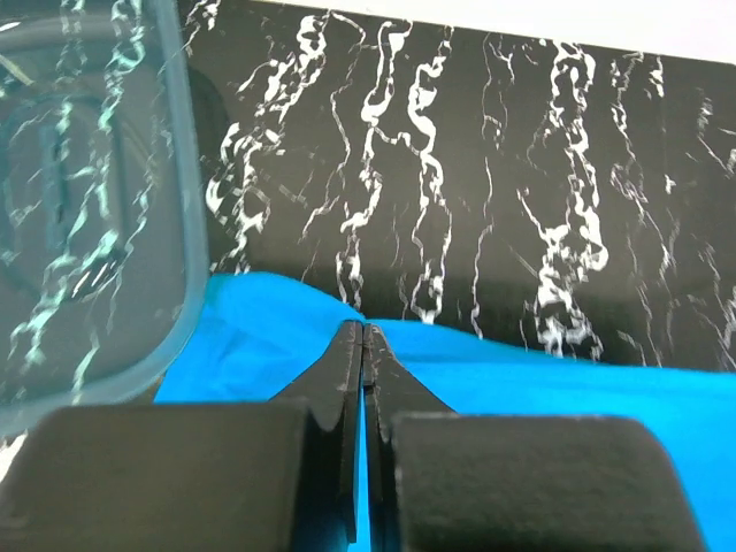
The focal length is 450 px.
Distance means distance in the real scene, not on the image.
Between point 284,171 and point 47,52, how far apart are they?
0.754 feet

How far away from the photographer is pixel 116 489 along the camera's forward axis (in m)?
0.031

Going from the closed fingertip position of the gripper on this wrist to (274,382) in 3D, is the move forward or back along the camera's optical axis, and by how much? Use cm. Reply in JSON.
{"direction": "forward", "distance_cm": 16.0}

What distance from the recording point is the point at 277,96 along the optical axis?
38.1 cm

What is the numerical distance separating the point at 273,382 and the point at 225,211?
14.1cm

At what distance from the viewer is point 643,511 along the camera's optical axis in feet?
0.099

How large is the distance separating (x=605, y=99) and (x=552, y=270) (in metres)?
0.172

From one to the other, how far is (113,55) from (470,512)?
0.465 m

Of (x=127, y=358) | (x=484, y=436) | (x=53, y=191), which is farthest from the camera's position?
(x=53, y=191)

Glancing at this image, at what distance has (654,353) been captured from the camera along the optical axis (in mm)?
346

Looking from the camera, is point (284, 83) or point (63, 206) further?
point (284, 83)

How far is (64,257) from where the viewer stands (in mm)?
339

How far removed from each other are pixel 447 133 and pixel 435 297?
0.468ft

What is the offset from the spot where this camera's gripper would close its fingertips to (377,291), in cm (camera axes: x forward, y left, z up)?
(19.7, -0.8, 1.1)

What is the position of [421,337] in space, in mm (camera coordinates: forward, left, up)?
(324, -37, -41)

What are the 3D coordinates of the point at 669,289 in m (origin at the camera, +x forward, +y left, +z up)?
(0.359, -0.243, -0.007)

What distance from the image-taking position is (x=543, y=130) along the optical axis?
38.7 cm

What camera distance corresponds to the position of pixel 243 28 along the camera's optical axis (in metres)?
0.395

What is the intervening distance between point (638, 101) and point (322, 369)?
16.91 inches

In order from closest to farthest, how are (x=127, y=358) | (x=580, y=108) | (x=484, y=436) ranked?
(x=484, y=436) → (x=127, y=358) → (x=580, y=108)

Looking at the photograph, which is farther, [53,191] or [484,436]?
[53,191]

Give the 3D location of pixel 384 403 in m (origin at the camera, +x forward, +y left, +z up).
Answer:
(0.083, -0.003, -0.023)

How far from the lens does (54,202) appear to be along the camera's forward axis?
1.139 feet

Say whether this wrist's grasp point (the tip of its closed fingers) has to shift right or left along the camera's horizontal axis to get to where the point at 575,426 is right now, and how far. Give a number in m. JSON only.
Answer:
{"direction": "right", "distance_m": 0.018}

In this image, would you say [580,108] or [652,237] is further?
[580,108]

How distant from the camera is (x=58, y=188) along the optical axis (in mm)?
350

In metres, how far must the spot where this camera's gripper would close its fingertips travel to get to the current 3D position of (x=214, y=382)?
0.198
